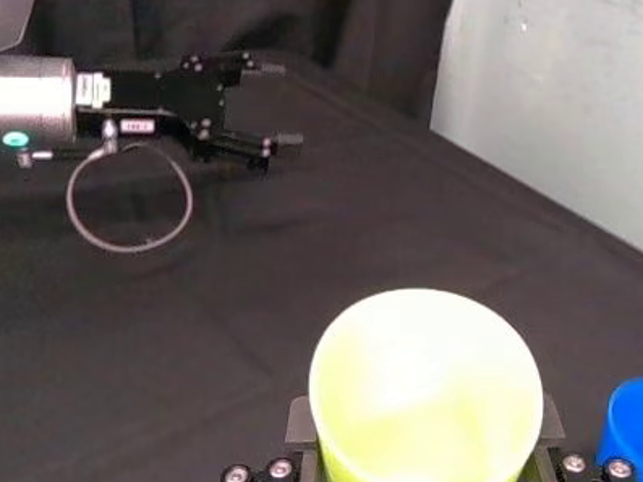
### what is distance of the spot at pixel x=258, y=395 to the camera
Approx. 0.39 metres.

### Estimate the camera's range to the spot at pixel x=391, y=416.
Approx. 0.19 metres.

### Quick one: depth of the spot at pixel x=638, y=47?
Approx. 0.75 metres.

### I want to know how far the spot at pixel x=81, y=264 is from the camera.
Approx. 0.48 metres.

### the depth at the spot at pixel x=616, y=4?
Approx. 0.76 metres.

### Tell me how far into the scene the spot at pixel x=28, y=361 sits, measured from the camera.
Approx. 0.40 metres.

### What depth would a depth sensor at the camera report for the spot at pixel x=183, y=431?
Approx. 0.36 metres.

